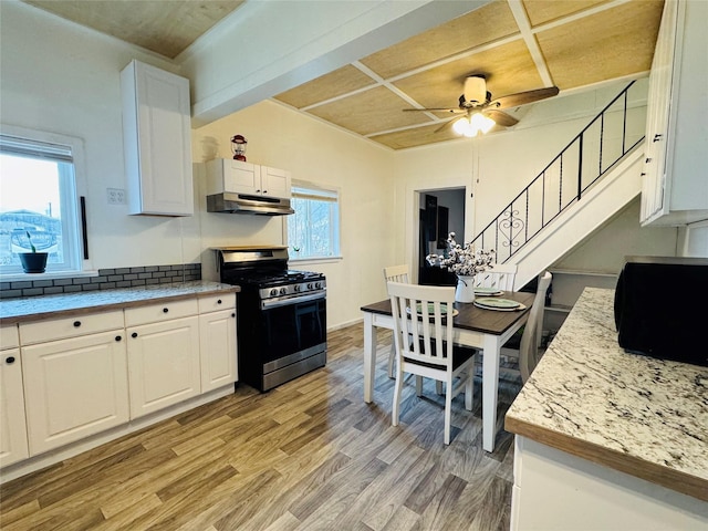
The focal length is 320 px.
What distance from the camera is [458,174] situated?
194 inches

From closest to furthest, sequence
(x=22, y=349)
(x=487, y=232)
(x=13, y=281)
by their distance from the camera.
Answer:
(x=22, y=349) → (x=13, y=281) → (x=487, y=232)

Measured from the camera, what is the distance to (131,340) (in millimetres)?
2135

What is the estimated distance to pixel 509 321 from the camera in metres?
2.15

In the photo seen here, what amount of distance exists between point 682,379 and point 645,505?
0.53 m

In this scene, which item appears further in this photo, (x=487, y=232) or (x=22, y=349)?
(x=487, y=232)

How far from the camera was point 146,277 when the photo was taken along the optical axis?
8.96ft

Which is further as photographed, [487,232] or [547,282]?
[487,232]

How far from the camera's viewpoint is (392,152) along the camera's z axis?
5543 mm

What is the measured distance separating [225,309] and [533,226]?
404cm

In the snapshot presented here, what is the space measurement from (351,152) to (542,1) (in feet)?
9.68

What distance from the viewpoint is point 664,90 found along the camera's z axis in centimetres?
157

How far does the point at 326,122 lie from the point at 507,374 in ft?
12.1

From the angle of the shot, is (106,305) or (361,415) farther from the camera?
(361,415)

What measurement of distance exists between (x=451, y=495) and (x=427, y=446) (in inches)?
15.6

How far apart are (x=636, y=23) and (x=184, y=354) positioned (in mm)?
4038

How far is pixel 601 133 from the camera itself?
145 inches

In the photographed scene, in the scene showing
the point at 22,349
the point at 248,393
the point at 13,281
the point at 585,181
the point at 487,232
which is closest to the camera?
the point at 22,349

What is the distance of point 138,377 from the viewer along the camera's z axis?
218 cm

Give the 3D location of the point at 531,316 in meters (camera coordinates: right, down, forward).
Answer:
(1.36, 0.39, 2.44)

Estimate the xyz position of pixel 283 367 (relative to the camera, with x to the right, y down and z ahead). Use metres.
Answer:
(-0.64, 0.93, 2.90)

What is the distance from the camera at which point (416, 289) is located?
2.05m

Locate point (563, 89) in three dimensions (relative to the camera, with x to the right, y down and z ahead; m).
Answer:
(2.14, -1.80, 3.27)
